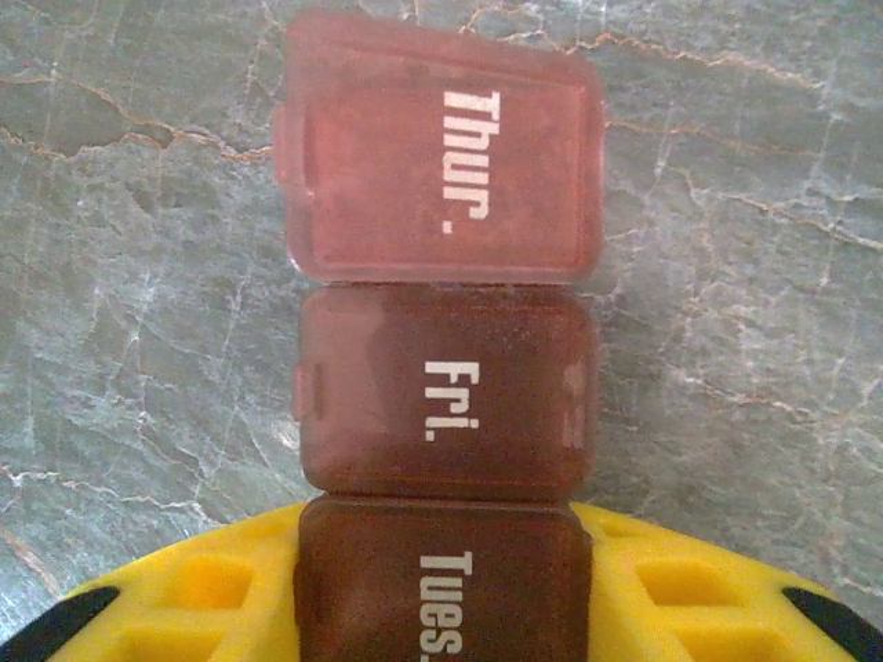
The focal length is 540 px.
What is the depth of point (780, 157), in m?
0.087
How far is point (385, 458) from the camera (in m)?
0.072
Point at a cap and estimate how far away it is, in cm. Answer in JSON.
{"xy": [436, 155], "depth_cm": 7.0}
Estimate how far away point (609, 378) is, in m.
0.094
